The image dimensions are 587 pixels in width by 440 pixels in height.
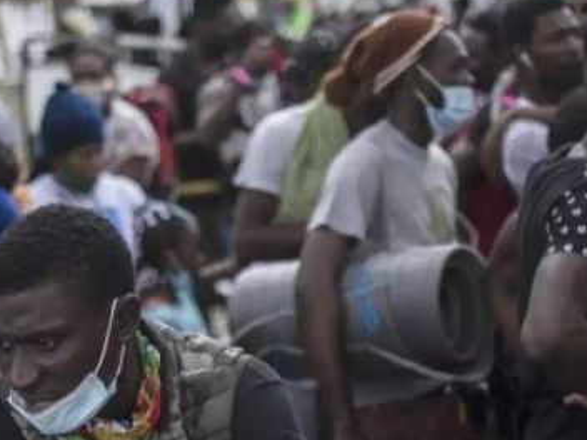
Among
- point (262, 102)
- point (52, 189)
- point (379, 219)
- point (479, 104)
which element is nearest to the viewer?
point (379, 219)

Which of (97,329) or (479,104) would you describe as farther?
(479,104)

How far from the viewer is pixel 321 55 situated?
6953 mm

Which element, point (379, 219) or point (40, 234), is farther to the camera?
point (379, 219)

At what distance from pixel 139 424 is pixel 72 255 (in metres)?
0.27

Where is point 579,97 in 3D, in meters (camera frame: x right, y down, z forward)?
(0.86, -0.37, 4.91)

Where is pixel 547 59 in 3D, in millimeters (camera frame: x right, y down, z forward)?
(906, -575, 5780)

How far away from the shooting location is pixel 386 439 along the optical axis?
4.58m

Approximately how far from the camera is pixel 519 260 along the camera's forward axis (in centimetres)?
369

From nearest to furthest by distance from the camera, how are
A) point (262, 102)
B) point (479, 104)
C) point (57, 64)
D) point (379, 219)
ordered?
point (379, 219) → point (479, 104) → point (262, 102) → point (57, 64)

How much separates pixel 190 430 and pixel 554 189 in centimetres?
134

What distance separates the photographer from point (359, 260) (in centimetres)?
448

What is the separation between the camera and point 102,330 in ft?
7.77

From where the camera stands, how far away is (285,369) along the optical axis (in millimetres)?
4743

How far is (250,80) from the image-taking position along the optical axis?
9.88 meters

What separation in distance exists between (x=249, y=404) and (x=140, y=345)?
7.5 inches

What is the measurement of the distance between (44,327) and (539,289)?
1.37 metres

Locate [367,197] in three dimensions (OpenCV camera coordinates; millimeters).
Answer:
(205, -63, 4467)

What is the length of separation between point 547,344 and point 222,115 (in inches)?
241

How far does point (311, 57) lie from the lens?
6.98m

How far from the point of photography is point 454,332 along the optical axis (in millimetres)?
4420

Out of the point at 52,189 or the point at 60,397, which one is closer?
the point at 60,397

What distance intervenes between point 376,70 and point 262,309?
782mm
